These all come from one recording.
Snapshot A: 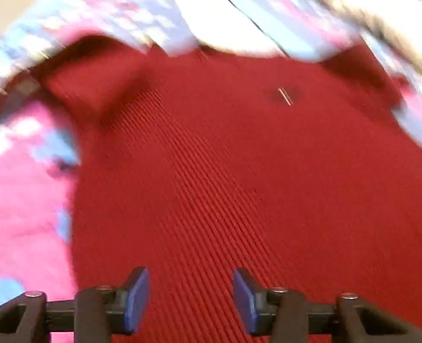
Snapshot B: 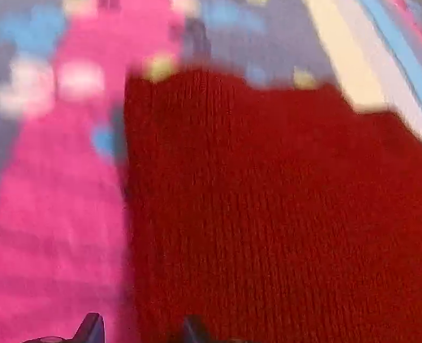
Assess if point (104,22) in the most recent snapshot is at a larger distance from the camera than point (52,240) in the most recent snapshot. yes
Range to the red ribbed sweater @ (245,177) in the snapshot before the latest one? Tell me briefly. Somewhere near 0.322 m.
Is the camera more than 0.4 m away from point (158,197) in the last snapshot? no
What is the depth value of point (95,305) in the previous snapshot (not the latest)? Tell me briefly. 0.082 m.
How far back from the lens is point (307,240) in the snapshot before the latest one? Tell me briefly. Roughly 0.273 m from the viewpoint.
